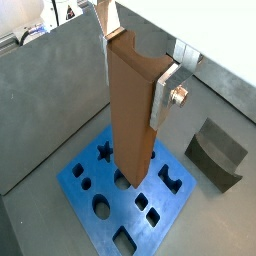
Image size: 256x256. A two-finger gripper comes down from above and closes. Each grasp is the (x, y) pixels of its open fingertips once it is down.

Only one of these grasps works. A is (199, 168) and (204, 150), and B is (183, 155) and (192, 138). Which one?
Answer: A

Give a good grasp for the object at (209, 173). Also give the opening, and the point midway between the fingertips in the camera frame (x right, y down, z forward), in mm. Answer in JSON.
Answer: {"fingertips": [[195, 168], [214, 158]], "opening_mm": 60, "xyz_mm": [204, 66, 396]}

